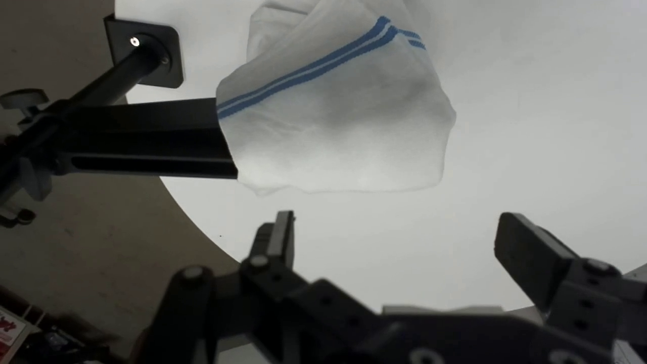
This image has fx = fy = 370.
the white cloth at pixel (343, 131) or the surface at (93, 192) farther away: the surface at (93, 192)
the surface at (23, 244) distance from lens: 187.5cm
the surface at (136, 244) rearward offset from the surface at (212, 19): 138.7cm
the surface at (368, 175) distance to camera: 24.5cm
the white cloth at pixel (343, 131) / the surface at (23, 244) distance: 226.9cm
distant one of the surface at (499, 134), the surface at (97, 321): the surface at (97, 321)
